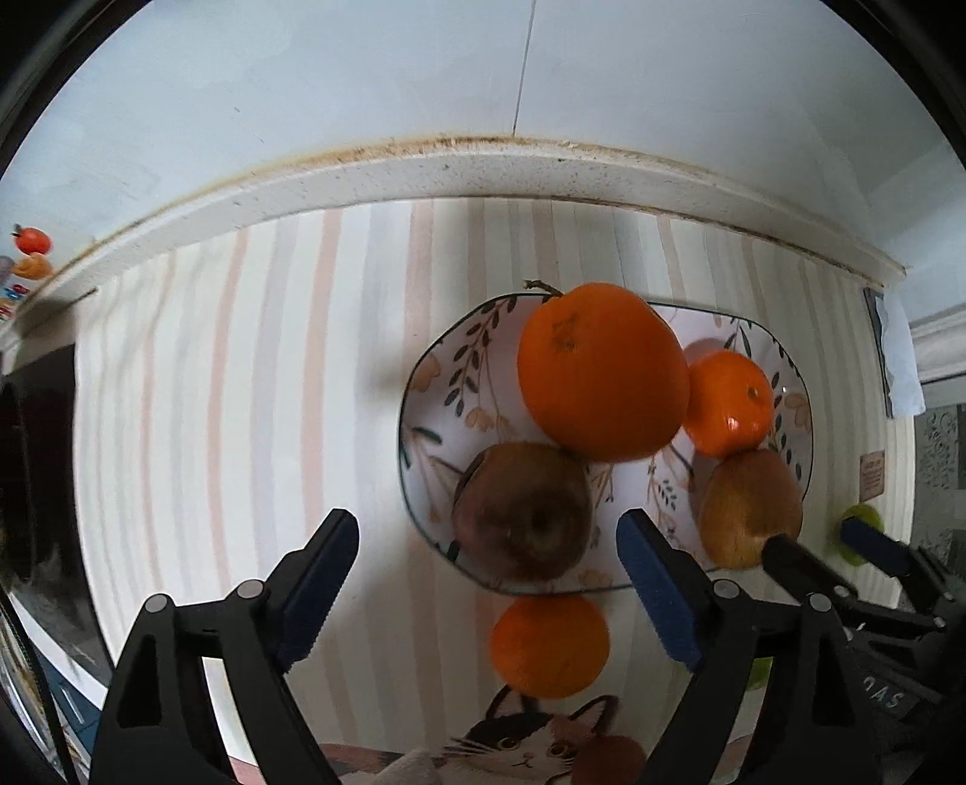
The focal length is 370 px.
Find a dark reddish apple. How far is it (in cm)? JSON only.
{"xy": [522, 520], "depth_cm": 13.8}
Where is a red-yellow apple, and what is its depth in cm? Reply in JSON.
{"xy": [751, 508], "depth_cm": 14.0}
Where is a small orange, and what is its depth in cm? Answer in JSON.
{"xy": [549, 647], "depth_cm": 14.8}
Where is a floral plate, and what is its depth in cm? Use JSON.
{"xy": [434, 387], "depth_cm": 18.6}
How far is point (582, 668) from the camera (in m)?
0.146
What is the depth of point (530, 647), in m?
0.150
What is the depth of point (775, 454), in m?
0.155
